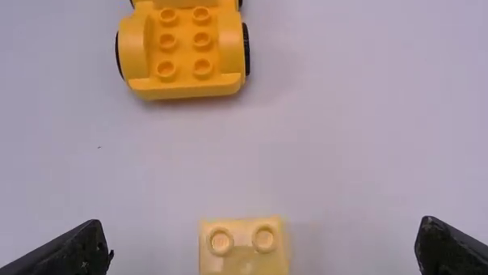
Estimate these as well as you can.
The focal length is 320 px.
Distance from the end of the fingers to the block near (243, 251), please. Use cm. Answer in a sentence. Right now, the block near (243, 251) is 2.3 cm from the gripper tips.
